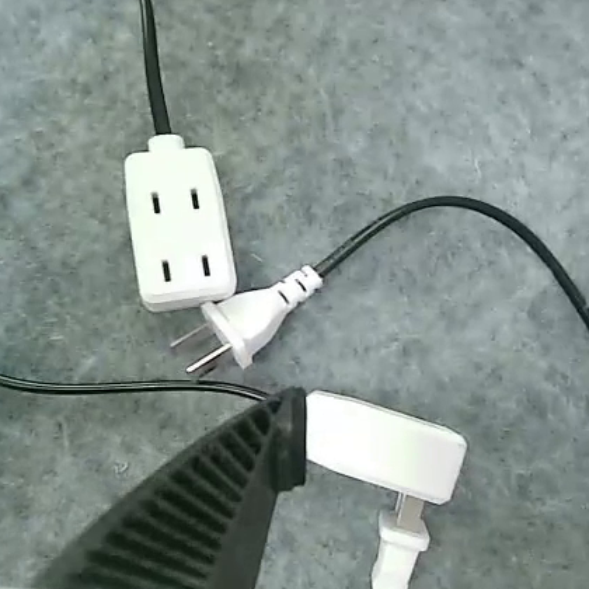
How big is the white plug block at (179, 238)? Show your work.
Physical span ≈ 5.9 cm
Edges: (163, 134), (191, 306)
Span in the image = √((191 − 163)² + (306 − 134)²) = 174 px
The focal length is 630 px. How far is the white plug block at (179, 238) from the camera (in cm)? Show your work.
Distance = focal length × physical span / span in the image = 630 × 5.9 / 174 = 21.4 cm
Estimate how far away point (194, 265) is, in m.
0.197
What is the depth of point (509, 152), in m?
0.231
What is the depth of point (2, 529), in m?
0.201
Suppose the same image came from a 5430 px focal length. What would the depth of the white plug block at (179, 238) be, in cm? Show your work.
Distance = focal length × physical span / span in the image = 5430 × 5.9 / 174 = 184.1 cm
